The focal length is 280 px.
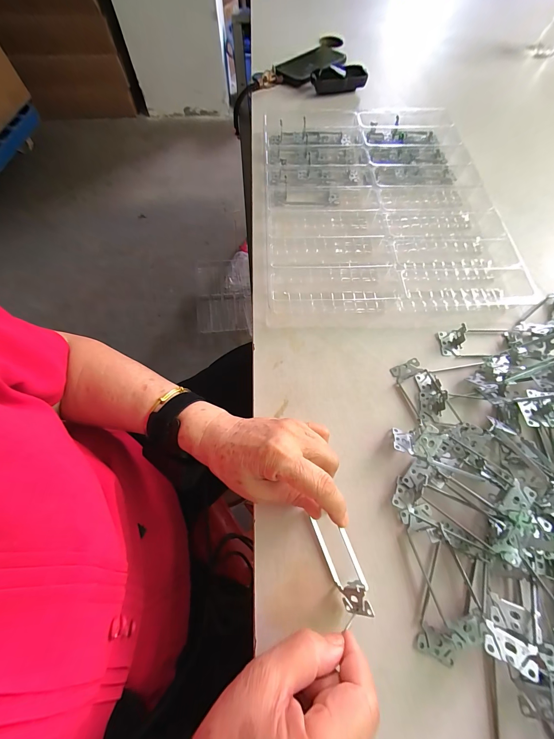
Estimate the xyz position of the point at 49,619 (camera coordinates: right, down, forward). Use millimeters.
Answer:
(-132, 145, 163)

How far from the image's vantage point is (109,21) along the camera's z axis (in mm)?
1450

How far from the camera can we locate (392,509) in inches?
11.07

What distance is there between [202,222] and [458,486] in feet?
5.287

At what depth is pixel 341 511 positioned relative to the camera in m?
0.234

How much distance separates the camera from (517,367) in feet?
1.047

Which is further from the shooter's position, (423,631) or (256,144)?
(256,144)

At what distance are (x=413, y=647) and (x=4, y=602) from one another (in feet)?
0.981

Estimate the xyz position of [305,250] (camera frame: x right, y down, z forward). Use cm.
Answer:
(4.1, -17.4, 41.1)

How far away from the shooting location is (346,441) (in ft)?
1.022

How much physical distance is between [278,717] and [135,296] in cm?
134.9

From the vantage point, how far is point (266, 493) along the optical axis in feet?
0.821

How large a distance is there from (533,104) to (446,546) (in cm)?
88.7

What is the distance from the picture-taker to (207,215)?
1496 millimetres

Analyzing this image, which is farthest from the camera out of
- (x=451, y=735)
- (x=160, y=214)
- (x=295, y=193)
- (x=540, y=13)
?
(x=160, y=214)

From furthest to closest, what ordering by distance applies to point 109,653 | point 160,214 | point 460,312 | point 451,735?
point 160,214, point 460,312, point 451,735, point 109,653

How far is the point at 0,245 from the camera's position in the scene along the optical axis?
1.333 metres

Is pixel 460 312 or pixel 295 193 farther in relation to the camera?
pixel 295 193

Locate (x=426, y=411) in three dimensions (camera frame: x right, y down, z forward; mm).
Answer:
(170, 48, 320)

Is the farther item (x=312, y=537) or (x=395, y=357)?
(x=395, y=357)

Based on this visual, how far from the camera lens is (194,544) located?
0.457 meters

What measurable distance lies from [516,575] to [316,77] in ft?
2.676

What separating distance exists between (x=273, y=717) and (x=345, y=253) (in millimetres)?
459
